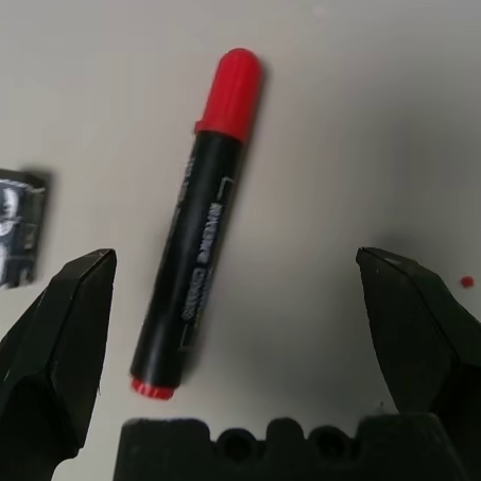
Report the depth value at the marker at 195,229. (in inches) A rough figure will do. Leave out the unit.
6

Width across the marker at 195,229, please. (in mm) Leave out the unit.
20

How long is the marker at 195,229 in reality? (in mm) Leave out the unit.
125

